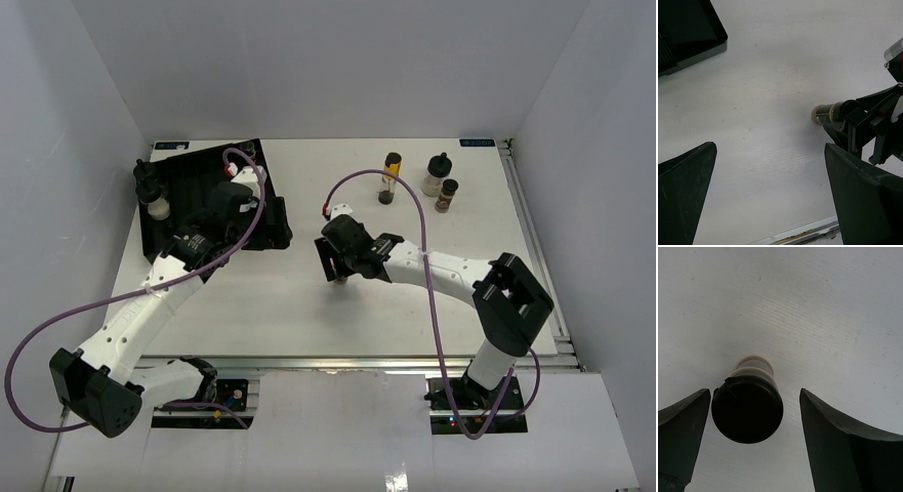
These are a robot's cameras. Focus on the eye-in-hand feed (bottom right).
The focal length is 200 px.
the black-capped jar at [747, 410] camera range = 11 centimeters
